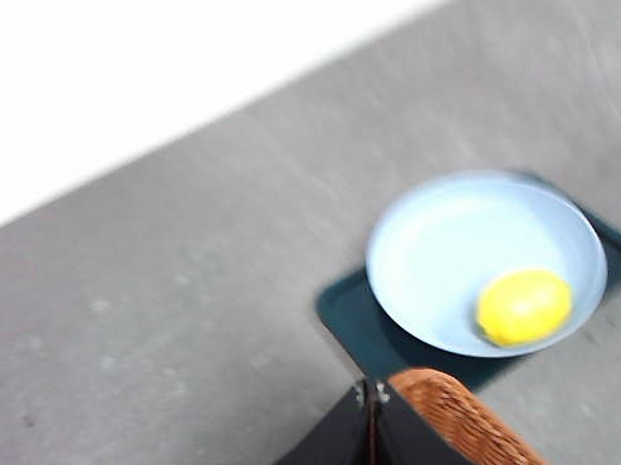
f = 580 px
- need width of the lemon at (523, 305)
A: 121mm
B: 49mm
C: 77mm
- C
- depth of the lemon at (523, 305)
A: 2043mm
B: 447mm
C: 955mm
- B
